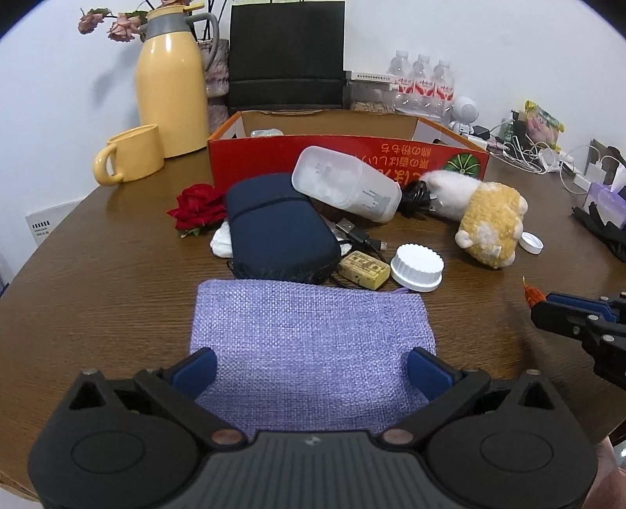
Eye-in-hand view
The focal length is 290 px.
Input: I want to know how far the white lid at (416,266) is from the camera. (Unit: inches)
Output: Close to 7.7in.
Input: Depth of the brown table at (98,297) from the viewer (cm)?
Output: The depth is 19.1cm.
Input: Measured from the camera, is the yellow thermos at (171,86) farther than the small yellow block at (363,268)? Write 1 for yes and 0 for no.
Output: 1
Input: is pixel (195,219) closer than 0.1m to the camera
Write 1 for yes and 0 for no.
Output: 0
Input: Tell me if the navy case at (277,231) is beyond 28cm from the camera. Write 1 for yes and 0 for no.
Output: 0
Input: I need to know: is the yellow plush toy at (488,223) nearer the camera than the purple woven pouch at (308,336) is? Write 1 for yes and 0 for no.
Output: 0
